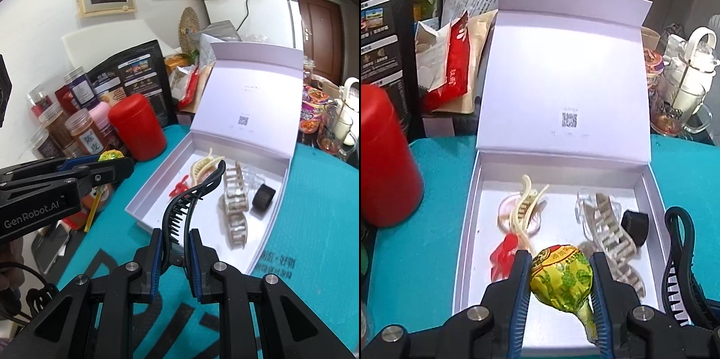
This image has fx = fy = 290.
- the small black roll at x=636, y=225 distance to camera: 30.7 cm
- the open white box at x=470, y=223 camera range: 29.7 cm
- the black clip at x=681, y=270 to the open white box at x=470, y=223 straight line: 22.3 cm
- 3D dist the small black roll at x=636, y=225 to the teal mat at x=710, y=187: 19.8 cm
- greater camera distance (point x=603, y=29, the red canister at x=366, y=160): Point x=603, y=29
- the red canister at x=366, y=160 → the lollipop at x=561, y=279 length: 23.5 cm
